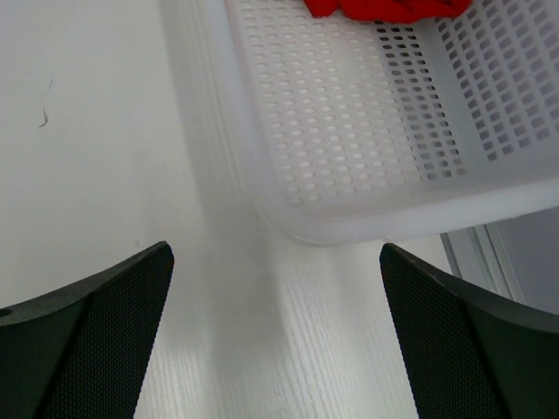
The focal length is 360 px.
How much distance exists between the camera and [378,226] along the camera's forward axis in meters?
0.173

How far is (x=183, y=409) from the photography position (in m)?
0.231

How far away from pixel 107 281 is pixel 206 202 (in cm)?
17.0

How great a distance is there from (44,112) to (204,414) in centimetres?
24.7

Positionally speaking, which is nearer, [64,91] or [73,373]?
[73,373]

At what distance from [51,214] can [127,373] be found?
7.32 inches

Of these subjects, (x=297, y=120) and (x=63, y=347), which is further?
(x=297, y=120)

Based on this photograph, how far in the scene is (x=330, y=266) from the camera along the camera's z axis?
0.272m

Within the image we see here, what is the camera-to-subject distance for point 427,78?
1.100 ft

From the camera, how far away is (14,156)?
10.02 inches

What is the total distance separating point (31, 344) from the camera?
6.8cm

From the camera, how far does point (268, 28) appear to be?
1.027ft

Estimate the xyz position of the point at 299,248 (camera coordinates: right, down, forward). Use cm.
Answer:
(1.5, 3.0, 27.1)

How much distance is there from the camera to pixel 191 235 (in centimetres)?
26.0

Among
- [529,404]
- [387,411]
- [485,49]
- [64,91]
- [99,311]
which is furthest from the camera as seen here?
[485,49]

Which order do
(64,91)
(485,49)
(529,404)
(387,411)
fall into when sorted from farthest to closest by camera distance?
(485,49)
(64,91)
(387,411)
(529,404)

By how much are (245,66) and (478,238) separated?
248mm

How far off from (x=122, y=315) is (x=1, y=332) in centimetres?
4.5

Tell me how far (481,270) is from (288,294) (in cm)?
16.9

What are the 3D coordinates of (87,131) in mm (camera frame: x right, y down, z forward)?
(-146, -60, 268)

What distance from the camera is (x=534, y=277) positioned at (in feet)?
1.005

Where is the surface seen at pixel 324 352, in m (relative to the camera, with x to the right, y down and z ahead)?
(0.032, 0.103, 0.255)

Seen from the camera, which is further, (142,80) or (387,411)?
(142,80)
